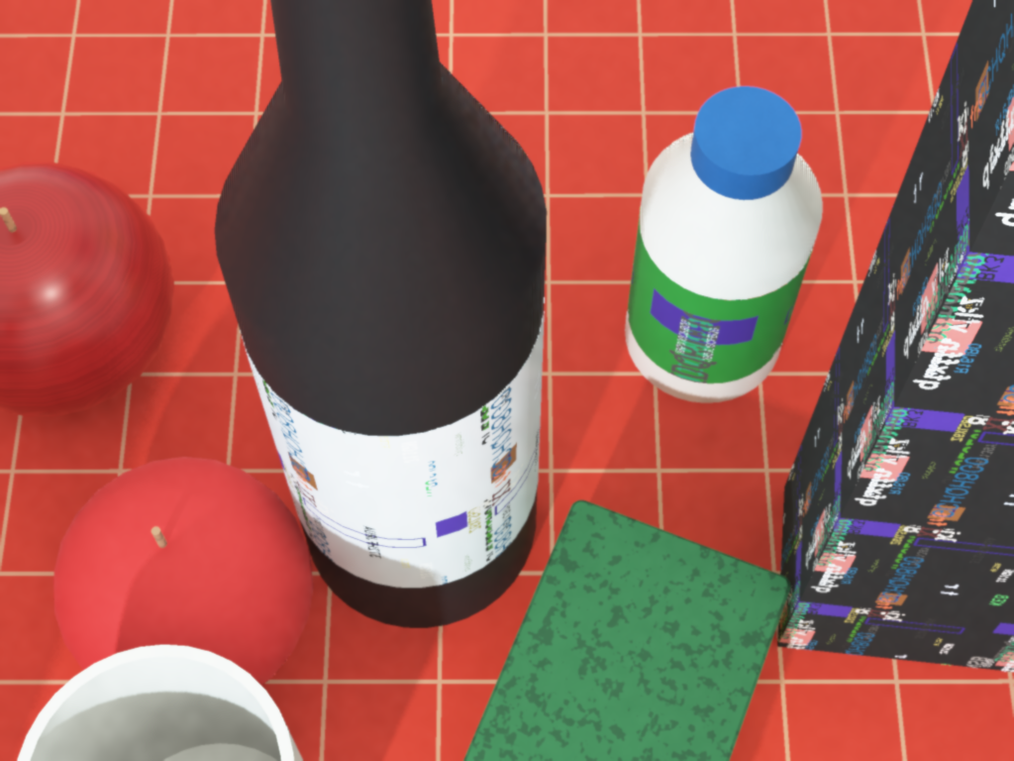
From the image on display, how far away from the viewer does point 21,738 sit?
0.52 metres

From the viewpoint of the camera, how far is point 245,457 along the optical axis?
55.8 cm

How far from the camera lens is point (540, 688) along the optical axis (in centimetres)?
48.4

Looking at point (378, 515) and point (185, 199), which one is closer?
point (378, 515)

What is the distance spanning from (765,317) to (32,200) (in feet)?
0.75

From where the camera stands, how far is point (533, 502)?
50.7 centimetres

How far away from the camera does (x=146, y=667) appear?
435 mm

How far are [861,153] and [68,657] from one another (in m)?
0.33

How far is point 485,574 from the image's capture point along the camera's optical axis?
506 mm

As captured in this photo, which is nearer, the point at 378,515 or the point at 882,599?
the point at 378,515

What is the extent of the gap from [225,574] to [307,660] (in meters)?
0.07

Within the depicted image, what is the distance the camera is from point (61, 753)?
439mm

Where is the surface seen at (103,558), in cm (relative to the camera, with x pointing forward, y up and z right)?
(47.1, -5.0, -11.4)

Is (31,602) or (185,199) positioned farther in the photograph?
(185,199)

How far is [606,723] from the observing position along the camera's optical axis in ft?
1.57

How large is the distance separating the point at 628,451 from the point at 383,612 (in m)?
0.10

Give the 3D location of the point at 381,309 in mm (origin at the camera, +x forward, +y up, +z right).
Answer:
(353, 15, -27)

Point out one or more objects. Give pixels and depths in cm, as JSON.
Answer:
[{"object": "bottle", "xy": [722, 249], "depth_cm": 48.4}]
